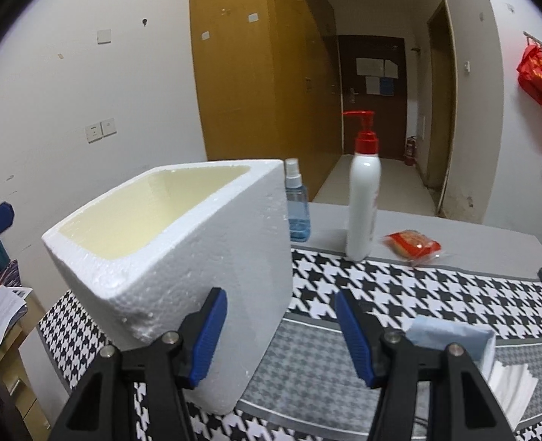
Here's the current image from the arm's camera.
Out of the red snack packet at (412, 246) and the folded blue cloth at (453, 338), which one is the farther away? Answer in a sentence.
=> Depth comparison of the red snack packet at (412, 246) and the folded blue cloth at (453, 338): the farther is the red snack packet.
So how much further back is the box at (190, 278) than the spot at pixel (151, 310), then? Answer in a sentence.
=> With the spot at pixel (151, 310) set to zero depth, the box at (190, 278) sits at 2.2 cm.
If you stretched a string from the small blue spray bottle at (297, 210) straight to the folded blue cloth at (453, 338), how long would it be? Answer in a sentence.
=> The small blue spray bottle at (297, 210) and the folded blue cloth at (453, 338) are 27.4 cm apart.
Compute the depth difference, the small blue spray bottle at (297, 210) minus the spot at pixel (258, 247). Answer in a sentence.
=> With the spot at pixel (258, 247) set to zero depth, the small blue spray bottle at (297, 210) sits at 18.2 cm.
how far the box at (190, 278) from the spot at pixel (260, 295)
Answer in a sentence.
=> The segment joining the box at (190, 278) and the spot at pixel (260, 295) has a length of 8.7 cm.
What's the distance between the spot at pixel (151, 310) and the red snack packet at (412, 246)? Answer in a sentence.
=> The distance separating the spot at pixel (151, 310) and the red snack packet at (412, 246) is roughly 32.3 cm.
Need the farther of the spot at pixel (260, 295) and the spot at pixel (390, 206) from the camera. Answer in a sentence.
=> Ranking the spot at pixel (260, 295) and the spot at pixel (390, 206) by depth, the farther comes out as the spot at pixel (390, 206).
